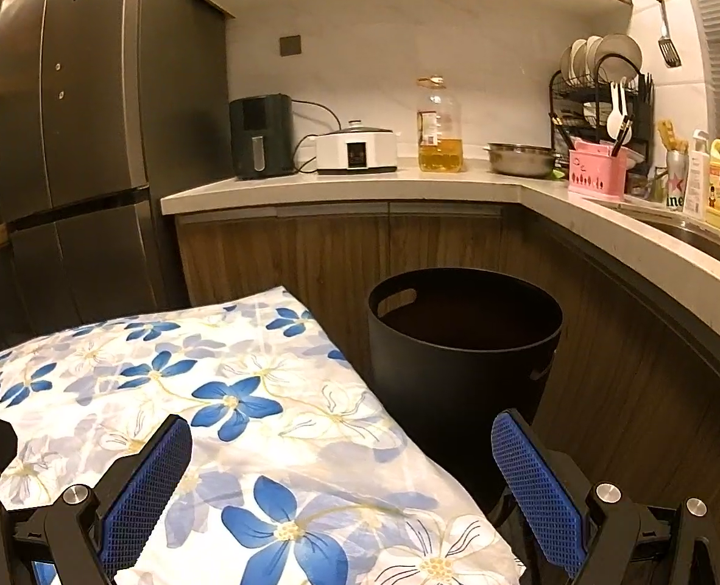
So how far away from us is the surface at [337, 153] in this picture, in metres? 1.097
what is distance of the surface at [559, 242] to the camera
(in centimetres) 68.7
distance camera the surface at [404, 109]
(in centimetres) 131.0
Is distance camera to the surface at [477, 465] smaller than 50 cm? yes
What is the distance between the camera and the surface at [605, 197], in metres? 0.725
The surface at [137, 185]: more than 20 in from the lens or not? yes
